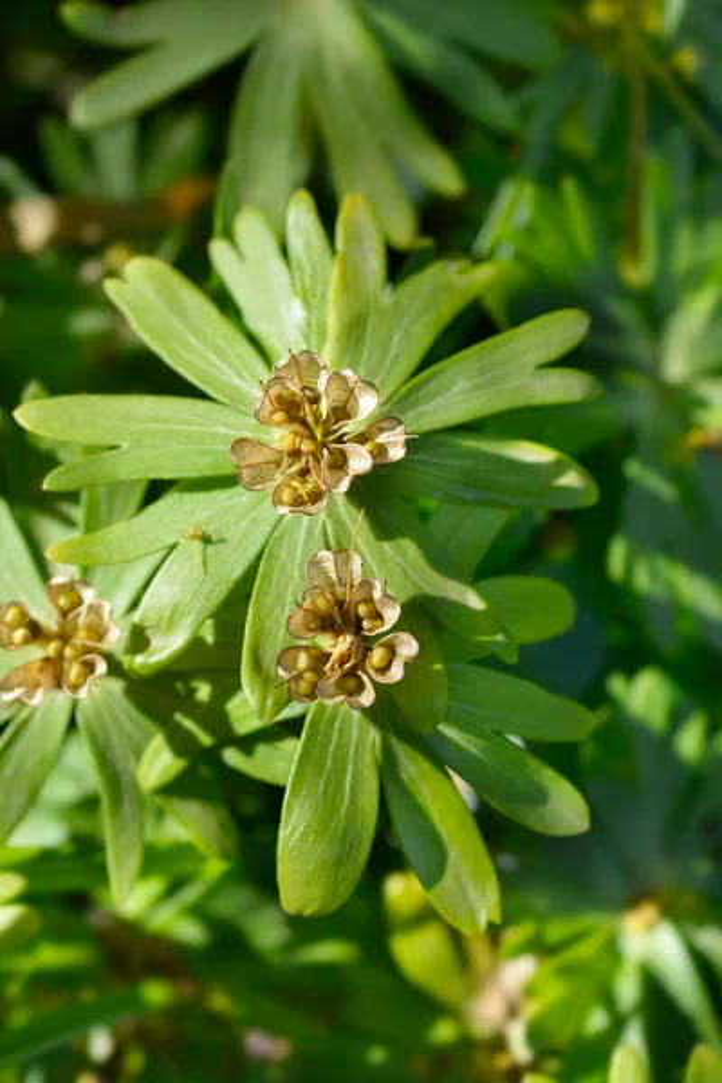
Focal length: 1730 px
Is the green leaf at pixel (x=435, y=829) more than 200 millimeters from where the picture was taken? Return a boolean. -> True
Is the gap between the camera and the sunlit leaf at pixel (x=327, y=811) smaller than 100 millimeters? Return a boolean. -> False
From where this photo was taken, how far away is the dried brown seed capsule at pixel (x=314, y=434)? No need to be exact. -> 235 millimeters.
